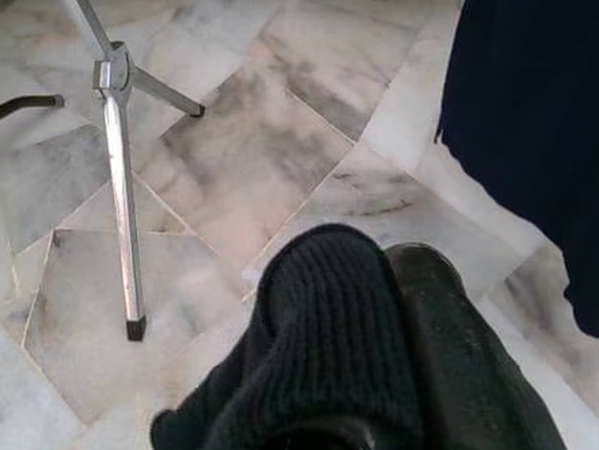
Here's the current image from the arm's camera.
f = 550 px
Operator: From the camera, how far is point x=296, y=4? Tell me briefly.
Robot: Somewhere near 121.1 cm.
Operator: Depth ordering question: point x=170, y=279 in front of point x=289, y=94 relative to the camera? True or false?
Robot: true
Operator: Estimate depth: point x=497, y=227. Tell me briefly.
Robot: 88.7 cm.
Operator: depth of point x=323, y=105 relative to point x=11, y=231, how much more
Answer in a sentence.
Robot: That's about 15.0 cm.
Operator: What distance is point x=93, y=204 from the camera at? Tell me briefly.
Robot: 91.9 cm.
Operator: Measure point x=296, y=4 to point x=289, y=94, straight line. Tell me briefly.
Robot: Roughly 28.0 cm.
